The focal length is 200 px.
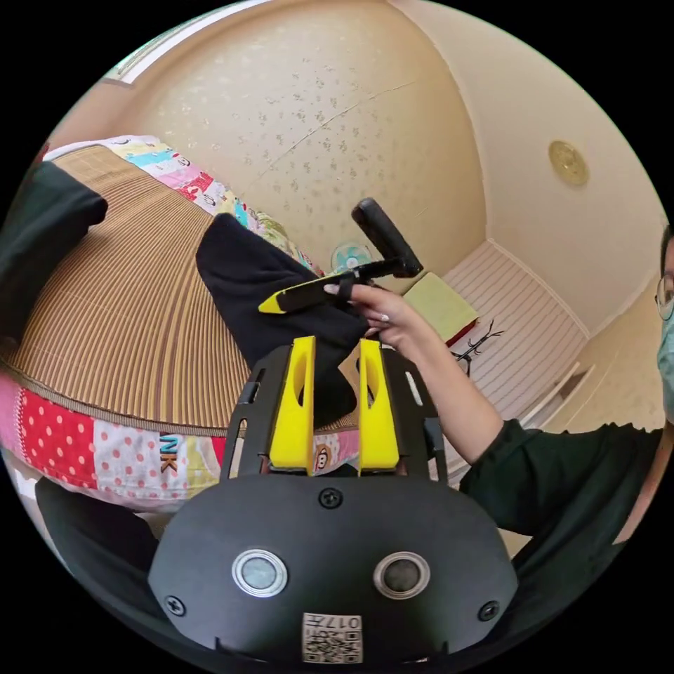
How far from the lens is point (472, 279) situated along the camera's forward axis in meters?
3.128

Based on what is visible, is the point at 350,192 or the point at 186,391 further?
the point at 350,192

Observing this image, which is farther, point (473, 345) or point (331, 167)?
point (473, 345)

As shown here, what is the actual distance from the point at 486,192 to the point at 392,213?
6.259 ft

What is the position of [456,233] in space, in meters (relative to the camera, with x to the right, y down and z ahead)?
(1.994, -1.863, 2.694)

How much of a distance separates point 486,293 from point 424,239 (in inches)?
61.83

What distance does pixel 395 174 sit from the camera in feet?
5.682

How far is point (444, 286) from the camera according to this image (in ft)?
9.805

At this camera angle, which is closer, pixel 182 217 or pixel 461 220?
pixel 182 217

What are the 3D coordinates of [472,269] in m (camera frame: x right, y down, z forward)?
(2.580, -1.428, 3.169)

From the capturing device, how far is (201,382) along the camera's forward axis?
1.042 ft

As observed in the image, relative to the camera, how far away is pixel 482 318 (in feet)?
9.411

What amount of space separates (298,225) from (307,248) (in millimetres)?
300

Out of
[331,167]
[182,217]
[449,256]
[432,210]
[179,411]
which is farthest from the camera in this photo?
[449,256]

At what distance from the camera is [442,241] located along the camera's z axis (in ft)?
9.042

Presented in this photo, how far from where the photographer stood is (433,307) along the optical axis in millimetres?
3015

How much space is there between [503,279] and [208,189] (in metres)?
4.384

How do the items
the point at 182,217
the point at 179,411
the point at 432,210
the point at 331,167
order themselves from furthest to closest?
1. the point at 432,210
2. the point at 331,167
3. the point at 182,217
4. the point at 179,411

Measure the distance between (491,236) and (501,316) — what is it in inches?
66.07

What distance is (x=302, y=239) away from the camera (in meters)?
2.048

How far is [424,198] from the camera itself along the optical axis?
2057 millimetres

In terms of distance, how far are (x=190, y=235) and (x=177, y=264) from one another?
247 mm

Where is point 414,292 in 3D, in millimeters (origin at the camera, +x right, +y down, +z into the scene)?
(1336, -905, 3278)
